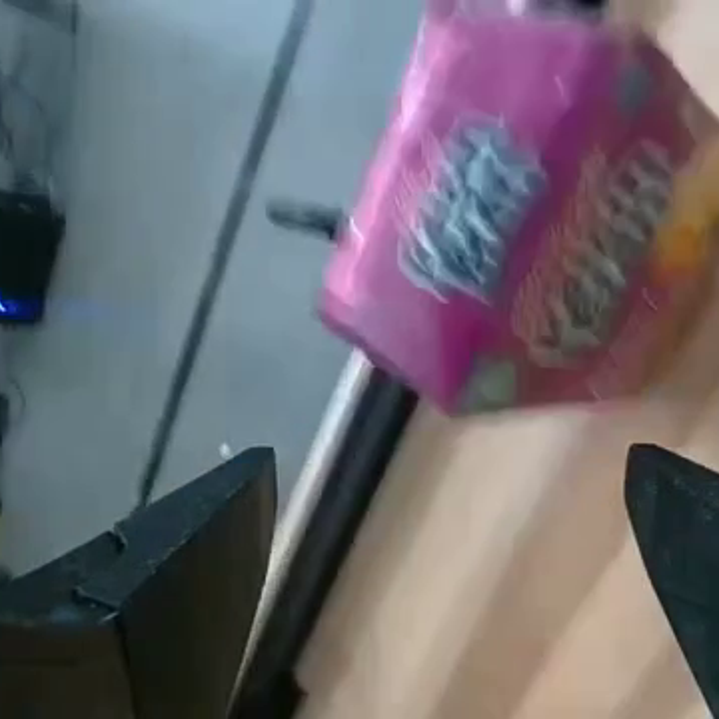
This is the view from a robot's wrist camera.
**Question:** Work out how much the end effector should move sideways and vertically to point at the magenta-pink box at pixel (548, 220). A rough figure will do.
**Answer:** Right: 16 millimetres, up: 39 millimetres.

